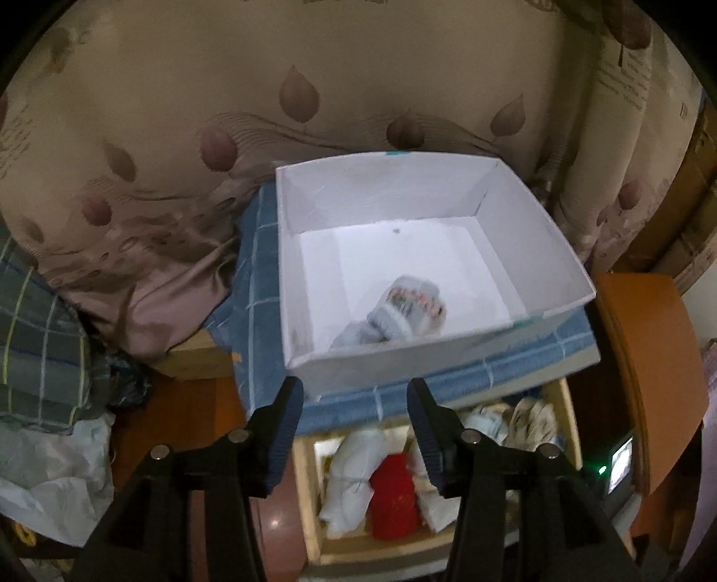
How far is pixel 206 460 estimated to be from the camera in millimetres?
62

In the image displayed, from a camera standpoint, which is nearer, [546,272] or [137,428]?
[546,272]

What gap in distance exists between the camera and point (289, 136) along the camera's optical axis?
1.126ft

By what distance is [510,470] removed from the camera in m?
0.061

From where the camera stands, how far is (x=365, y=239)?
1.206 ft

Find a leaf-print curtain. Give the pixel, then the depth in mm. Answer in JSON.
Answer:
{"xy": [179, 134], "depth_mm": 271}

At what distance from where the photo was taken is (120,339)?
20.41 inches

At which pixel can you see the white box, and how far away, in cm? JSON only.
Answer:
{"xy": [556, 233], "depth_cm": 24.3}

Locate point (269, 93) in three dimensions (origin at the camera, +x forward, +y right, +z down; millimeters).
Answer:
(263, -109, -277)

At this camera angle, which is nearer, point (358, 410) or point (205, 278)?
point (358, 410)

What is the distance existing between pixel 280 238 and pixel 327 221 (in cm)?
15.6

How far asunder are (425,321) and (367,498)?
0.240 metres

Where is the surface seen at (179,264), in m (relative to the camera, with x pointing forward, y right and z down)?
(0.537, -0.403, -0.101)

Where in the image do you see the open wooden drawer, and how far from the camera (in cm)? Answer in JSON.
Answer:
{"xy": [309, 484], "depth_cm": 28.8}

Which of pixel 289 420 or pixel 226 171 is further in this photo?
pixel 226 171

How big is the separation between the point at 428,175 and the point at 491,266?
0.155 meters

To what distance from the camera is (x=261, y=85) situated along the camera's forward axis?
24.8 centimetres

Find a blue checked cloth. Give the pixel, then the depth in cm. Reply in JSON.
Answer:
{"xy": [256, 287], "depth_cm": 33.0}

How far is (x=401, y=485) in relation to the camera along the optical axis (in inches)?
11.85

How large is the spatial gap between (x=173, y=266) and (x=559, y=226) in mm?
815

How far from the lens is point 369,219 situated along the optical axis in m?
0.371
